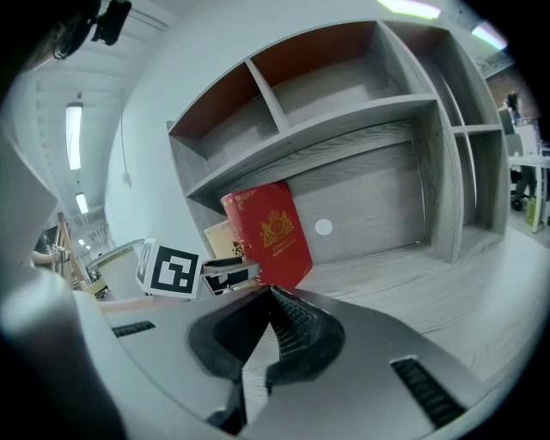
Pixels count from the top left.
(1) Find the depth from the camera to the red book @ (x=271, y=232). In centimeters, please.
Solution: Maybe 28.9 cm.
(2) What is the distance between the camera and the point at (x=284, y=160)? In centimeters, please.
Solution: Roughly 31.8 cm from the viewpoint.
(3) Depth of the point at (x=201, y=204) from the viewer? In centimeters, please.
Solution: Around 36.3 cm.
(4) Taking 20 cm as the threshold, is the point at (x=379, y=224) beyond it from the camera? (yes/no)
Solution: Yes.
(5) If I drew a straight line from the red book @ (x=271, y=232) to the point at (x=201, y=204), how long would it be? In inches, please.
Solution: Approximately 9.4 in.
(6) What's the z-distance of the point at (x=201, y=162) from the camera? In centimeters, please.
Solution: Its depth is about 39.3 cm.
